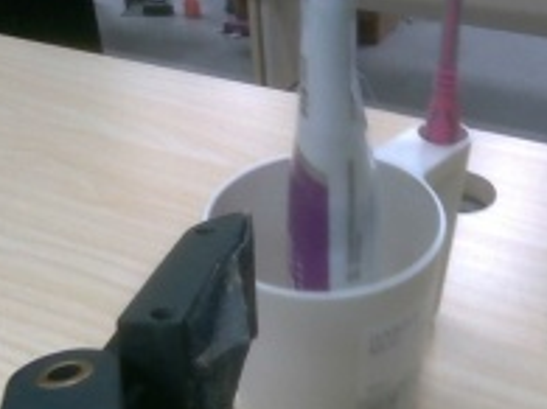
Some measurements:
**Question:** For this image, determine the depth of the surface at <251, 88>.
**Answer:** Approximately 50.6 cm

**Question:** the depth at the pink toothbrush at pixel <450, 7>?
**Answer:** Approximately 18.5 cm

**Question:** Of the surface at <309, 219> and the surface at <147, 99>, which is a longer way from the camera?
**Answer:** The surface at <147, 99>

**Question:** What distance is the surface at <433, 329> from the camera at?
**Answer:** Approximately 27.9 cm

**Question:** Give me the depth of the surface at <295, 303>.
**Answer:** Approximately 16.6 cm

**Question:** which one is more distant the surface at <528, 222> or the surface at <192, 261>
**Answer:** The surface at <528, 222>

